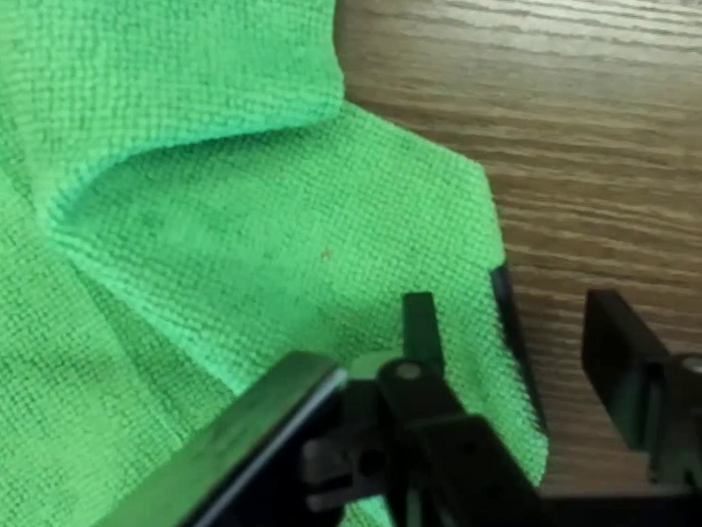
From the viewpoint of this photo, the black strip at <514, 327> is 0.177 m away.
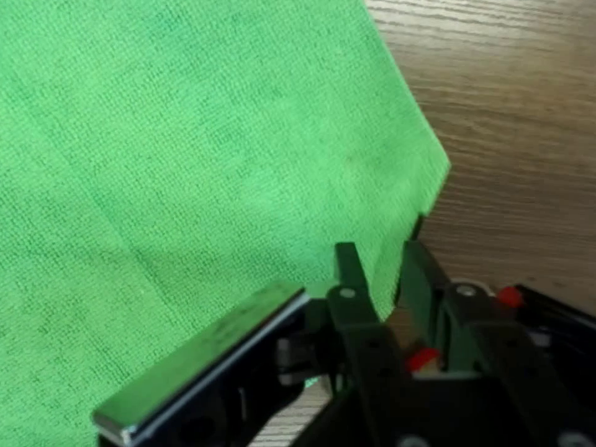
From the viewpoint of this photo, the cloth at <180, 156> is 0.201 m away.
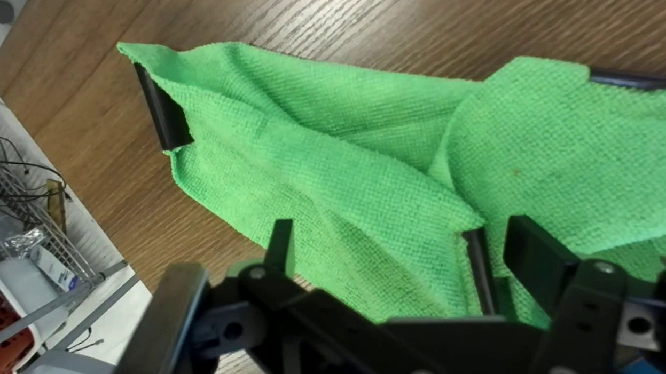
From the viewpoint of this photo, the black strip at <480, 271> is 0.168 m away.
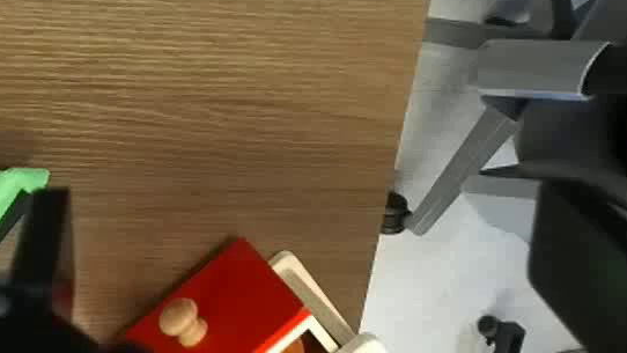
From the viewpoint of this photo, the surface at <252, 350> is 0.437 m away.
